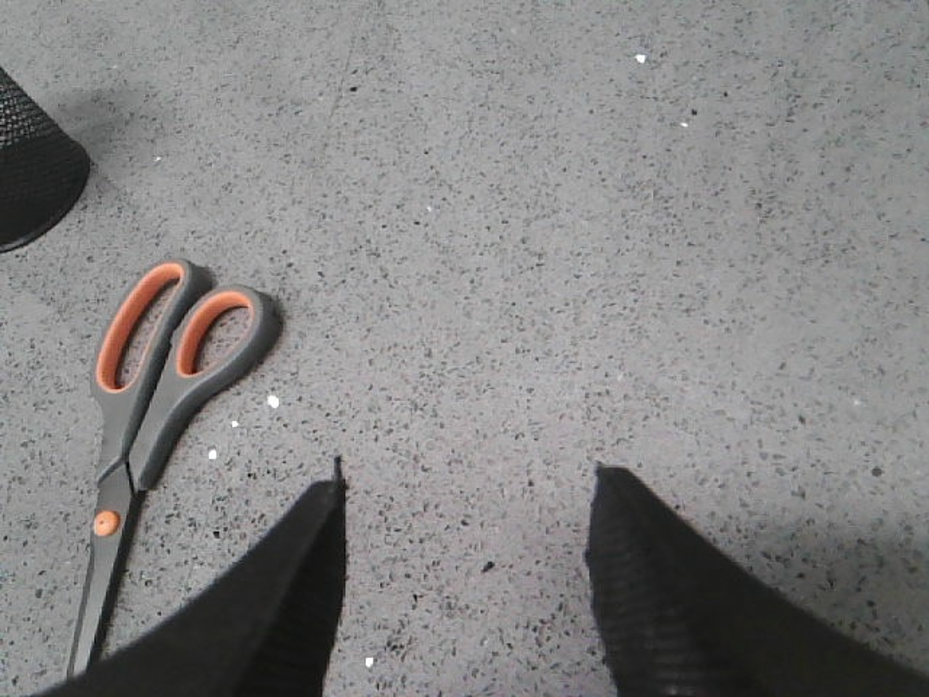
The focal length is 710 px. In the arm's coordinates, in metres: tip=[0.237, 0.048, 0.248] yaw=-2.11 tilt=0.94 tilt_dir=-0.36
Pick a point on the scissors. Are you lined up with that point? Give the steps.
Scissors: pixel (150, 410)
Going straight down, the gripper lands at: (576, 644)
Error right in the image ~ -0.163 m
Error up in the image ~ 0.097 m
Image right, in the arm's axes = (cos(yaw), sin(yaw)) = (cos(-2.11), sin(-2.11)) = (-0.513, -0.858)
Image up, in the arm's axes = (-sin(yaw), cos(yaw)) = (0.858, -0.513)
Move = error right * image right + error up * image up = -0.163 * (-0.513, -0.858) + 0.097 * (0.858, -0.513) = (0.167, 0.090) m
Goal = tip + move = (0.237, 0.048) + (0.167, 0.090) = (0.404, 0.138) m
Length of the move = sqrt(0.167**2 + 0.090**2) = 0.190 m
Lined up (within 0.02 m)? 0.190 >= 0.02, so no
